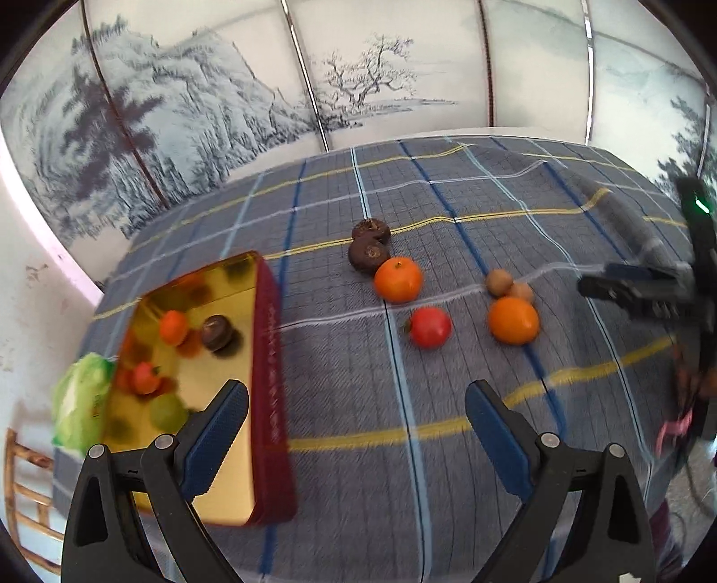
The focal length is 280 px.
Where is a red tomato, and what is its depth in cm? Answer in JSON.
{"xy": [431, 326], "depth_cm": 19.3}
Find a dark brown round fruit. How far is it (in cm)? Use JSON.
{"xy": [369, 254], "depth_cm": 25.5}
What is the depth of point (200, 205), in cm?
52.4
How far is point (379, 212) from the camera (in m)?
0.340
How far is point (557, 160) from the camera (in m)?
0.387
